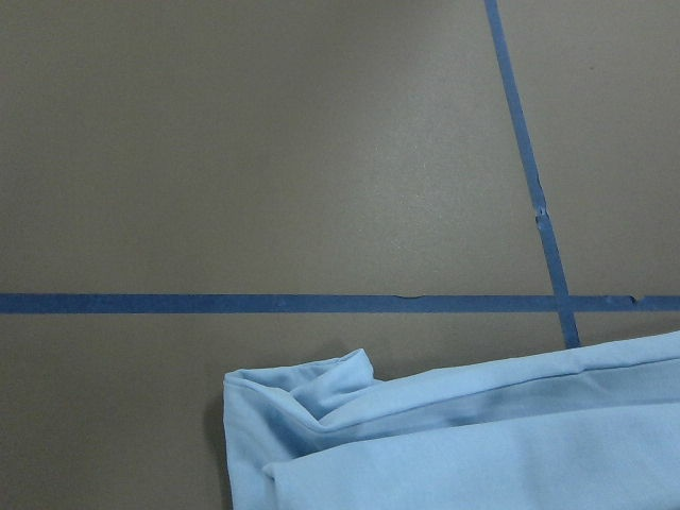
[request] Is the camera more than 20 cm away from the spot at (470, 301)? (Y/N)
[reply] Y
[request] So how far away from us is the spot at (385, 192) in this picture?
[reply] 29.9 cm
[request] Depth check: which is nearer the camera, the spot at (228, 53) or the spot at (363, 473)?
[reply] the spot at (363, 473)
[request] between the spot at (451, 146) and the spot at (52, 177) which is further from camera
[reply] the spot at (451, 146)
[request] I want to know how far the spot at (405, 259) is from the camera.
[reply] 28.4 cm
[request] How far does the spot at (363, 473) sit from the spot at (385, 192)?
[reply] 15.8 cm
